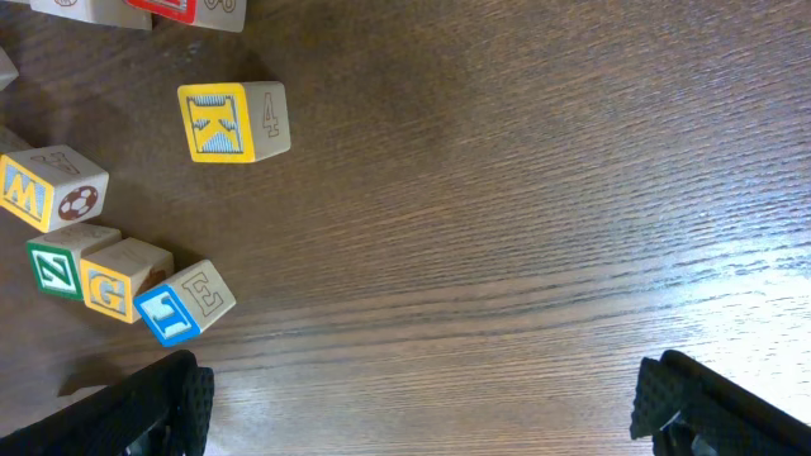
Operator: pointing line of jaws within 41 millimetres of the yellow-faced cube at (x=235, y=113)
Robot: No.
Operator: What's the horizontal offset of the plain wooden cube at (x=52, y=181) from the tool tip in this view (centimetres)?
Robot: 16.7 centimetres to the left.
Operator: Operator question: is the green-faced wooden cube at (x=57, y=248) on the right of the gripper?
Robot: No.
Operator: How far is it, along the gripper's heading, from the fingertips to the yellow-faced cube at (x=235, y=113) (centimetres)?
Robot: Roughly 8.7 centimetres.
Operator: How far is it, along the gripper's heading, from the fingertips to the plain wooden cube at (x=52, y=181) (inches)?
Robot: Roughly 4.4 inches.
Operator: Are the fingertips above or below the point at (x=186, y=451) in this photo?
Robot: Above.
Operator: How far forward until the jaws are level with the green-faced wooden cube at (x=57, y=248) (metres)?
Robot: Roughly 0.111 metres.
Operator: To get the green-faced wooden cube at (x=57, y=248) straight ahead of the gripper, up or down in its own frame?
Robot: Down.
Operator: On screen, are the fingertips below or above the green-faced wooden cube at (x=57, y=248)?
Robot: Below.
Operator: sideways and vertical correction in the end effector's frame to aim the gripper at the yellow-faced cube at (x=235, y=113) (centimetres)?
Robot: 6.4 centimetres to the left, then 4.6 centimetres up.
